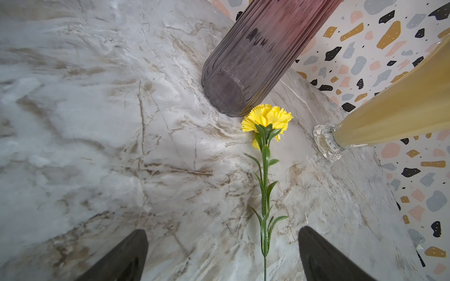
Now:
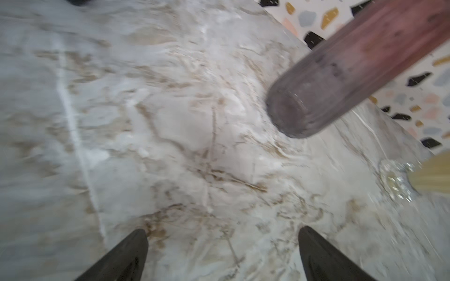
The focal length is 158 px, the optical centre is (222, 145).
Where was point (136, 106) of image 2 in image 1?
[20, 102]
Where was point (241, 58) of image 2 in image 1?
[168, 38]
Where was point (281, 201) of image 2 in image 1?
[229, 181]
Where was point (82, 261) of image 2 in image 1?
out of view
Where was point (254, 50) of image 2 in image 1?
[183, 29]
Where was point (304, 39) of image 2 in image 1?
[235, 19]
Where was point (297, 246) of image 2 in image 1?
[249, 220]
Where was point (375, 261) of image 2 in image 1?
[317, 212]
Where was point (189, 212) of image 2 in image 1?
[120, 218]
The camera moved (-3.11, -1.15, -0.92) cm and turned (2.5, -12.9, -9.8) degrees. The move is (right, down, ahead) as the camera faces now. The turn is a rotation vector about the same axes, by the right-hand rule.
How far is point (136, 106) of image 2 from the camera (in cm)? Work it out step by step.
In image 1: (20, 102)
Lens distortion: small
Corrected for the turn = (20, 102) rotated by (-2.5, 12.9, 9.8) degrees = (102, 93)
Parallax in x = 102 - 136 = -34 px
Pixels from centre = 102 - 222 = -120 px
Depth = (focal length * move right - pixels from centre * move ahead) / parallax = (158 * (-3.11) - (-120) * (-0.92)) / (-34) = (-491.38 - 110.4) / (-34) = -601.78 / (-34) = 17.7 cm
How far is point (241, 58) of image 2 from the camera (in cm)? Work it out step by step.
In image 1: (168, 38)
Lens distortion: small, but non-square pixels can throw off triangulation
Depth ~ 26.6 cm
